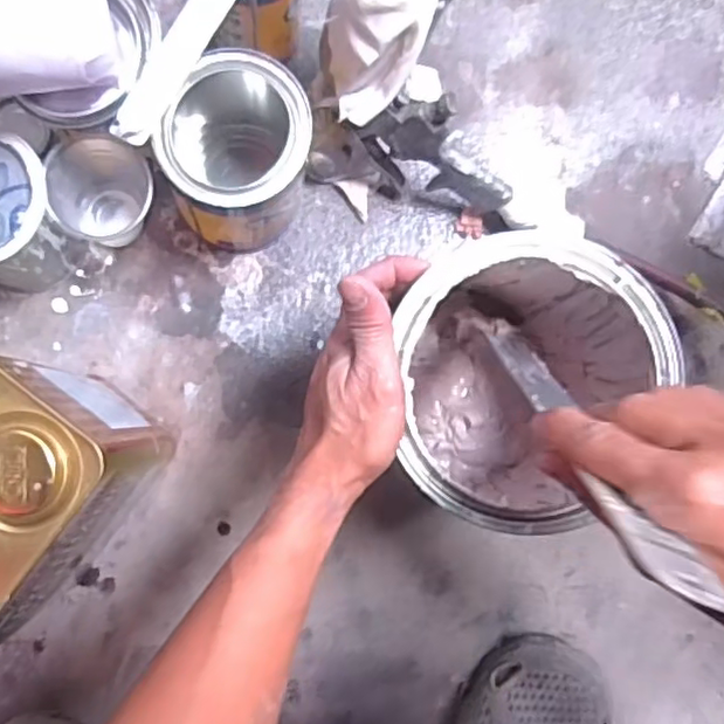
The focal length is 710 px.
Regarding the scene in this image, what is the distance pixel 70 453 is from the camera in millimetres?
340

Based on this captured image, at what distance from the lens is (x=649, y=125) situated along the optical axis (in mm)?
655

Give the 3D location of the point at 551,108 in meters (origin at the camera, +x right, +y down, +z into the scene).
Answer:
(0.152, -0.212, 0.644)

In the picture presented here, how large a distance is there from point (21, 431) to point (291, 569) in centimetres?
15.4

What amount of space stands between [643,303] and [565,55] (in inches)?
12.52

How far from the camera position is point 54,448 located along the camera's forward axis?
1.106 ft

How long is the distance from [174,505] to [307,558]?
10.29 inches

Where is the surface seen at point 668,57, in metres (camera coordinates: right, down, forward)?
(0.250, -0.255, 0.662)

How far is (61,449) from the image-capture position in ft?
1.111

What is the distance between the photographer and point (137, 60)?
46.7cm

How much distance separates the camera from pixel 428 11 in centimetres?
47.6

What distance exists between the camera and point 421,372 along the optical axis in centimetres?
60.8

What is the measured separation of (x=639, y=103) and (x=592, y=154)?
0.059 meters

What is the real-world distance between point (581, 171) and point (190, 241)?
0.337 meters

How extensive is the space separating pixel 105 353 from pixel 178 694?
14.04 inches

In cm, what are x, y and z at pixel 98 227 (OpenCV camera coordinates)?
(-22.7, -11.3, 57.9)

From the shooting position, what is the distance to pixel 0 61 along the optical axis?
1.296 ft

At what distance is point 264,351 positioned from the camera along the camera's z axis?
60.3cm
